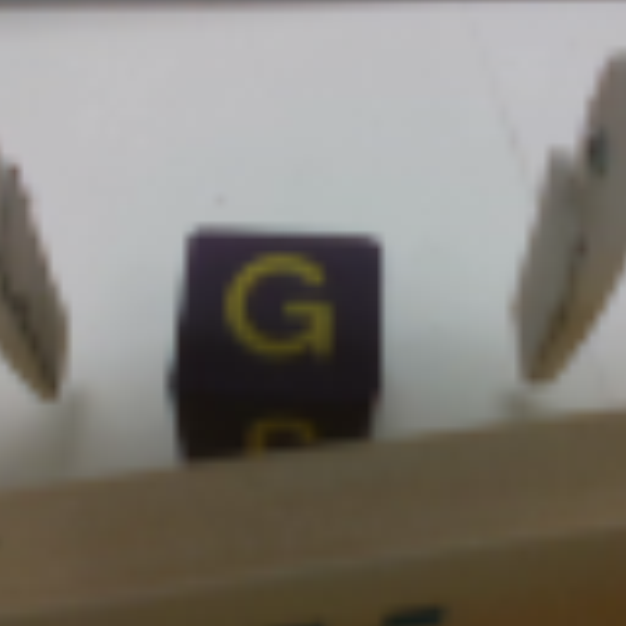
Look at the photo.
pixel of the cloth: no cloth in this image
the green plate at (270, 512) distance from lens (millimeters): green plate not found
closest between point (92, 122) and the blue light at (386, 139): can't see any blue light
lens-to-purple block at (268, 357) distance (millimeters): 157
